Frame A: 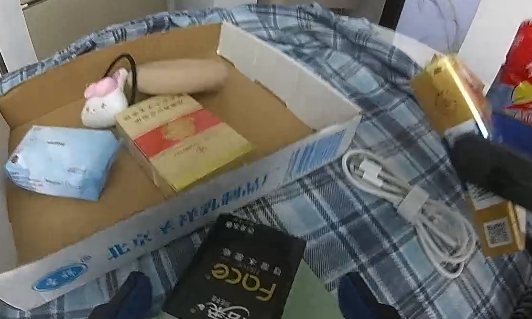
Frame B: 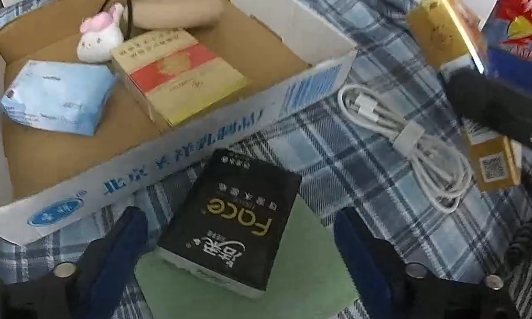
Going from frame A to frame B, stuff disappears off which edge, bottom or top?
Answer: Top
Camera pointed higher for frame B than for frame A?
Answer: No
